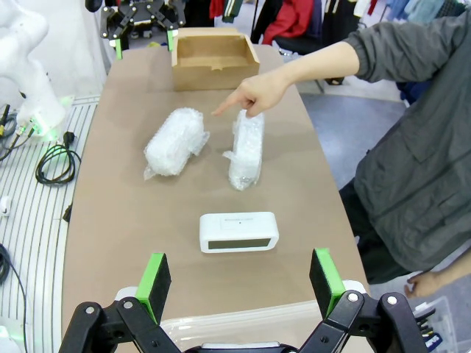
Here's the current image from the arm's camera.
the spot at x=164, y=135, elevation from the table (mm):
81
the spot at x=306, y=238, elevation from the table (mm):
0
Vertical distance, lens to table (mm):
482
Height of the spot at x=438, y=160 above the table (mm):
162
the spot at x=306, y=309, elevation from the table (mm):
91
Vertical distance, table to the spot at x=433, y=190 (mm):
109
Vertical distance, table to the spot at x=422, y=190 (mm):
85
